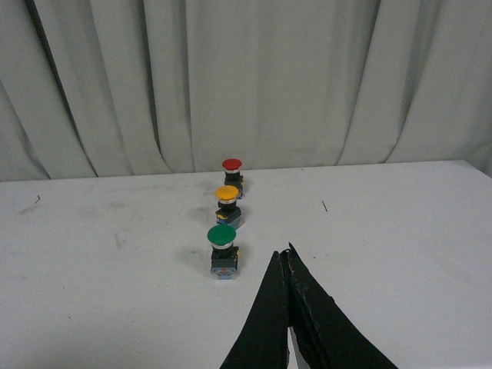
Using a depth slice that isolates whichever of the green-capped button seen at (x=221, y=234) and the red button seen at (x=231, y=164) is nearer, would the slice exclude the red button seen at (x=231, y=164)?

yes

If you cropped rows off the top of the photo one at a time, which of the red button seen at (x=231, y=164) or the green-capped button seen at (x=221, y=234) would disappear first?

the red button

A scanner reads this picture one horizontal line at a time, beginning with the bottom line. Which of the red button seen at (x=231, y=164) or the green-capped button seen at (x=221, y=234) does it reach first?

the green-capped button

Pulled directly away from the camera, would the red button seen at (x=231, y=164) lead the way ahead of the green-capped button seen at (x=221, y=234)?

yes

